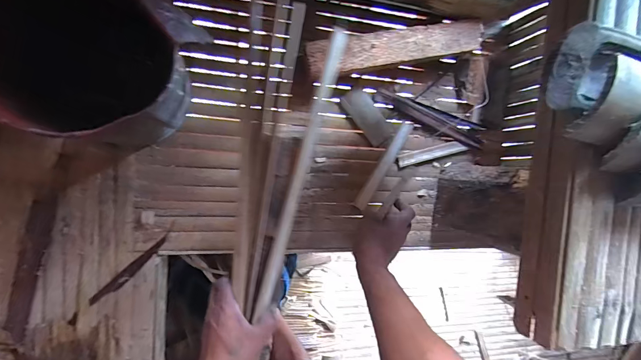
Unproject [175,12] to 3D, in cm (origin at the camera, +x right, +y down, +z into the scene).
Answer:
(-13.4, -15.4, 31.5)

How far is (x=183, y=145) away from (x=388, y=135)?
0.337 m

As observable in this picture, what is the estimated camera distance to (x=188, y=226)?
0.528 metres

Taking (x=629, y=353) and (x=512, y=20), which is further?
(x=629, y=353)

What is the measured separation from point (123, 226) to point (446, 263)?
1116 mm

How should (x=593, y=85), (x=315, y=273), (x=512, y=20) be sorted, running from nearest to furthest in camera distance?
1. (x=593, y=85)
2. (x=512, y=20)
3. (x=315, y=273)

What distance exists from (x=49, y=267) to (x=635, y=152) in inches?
27.56

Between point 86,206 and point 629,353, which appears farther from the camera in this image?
point 629,353

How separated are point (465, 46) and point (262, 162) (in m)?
0.418

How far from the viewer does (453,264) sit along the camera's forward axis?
50.07 inches

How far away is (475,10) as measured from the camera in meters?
0.576

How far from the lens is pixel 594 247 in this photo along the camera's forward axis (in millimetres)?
333

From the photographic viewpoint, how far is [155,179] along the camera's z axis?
51.4cm

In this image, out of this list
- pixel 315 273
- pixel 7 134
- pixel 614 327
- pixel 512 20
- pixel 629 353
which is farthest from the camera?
pixel 629 353

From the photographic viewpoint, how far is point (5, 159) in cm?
46.3

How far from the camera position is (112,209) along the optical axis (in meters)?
0.502

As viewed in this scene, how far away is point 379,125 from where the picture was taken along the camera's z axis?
23.09 inches

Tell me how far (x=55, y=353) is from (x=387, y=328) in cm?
48.1

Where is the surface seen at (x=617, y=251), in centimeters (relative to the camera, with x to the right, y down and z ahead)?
(29.9, 7.2, 34.3)

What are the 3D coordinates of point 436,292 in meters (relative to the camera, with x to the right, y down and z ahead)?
(0.430, 0.415, 1.263)

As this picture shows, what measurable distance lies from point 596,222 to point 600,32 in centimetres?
17.4

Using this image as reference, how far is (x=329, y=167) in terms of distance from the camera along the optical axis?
58.1 centimetres

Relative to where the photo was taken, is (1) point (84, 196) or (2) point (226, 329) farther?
(1) point (84, 196)
